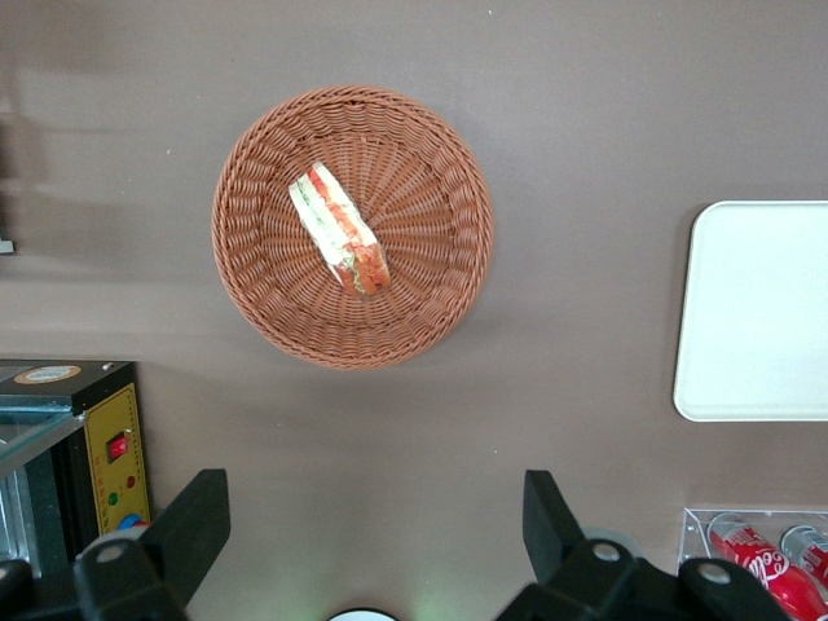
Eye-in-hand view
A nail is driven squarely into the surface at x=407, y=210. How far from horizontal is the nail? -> 89 degrees
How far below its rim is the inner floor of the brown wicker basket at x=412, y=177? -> 0.047 m
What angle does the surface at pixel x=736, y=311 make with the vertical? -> 90 degrees
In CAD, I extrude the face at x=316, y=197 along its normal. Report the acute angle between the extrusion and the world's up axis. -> 49 degrees
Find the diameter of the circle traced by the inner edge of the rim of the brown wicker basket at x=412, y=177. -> 0.275 m
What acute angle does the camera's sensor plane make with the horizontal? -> 12 degrees
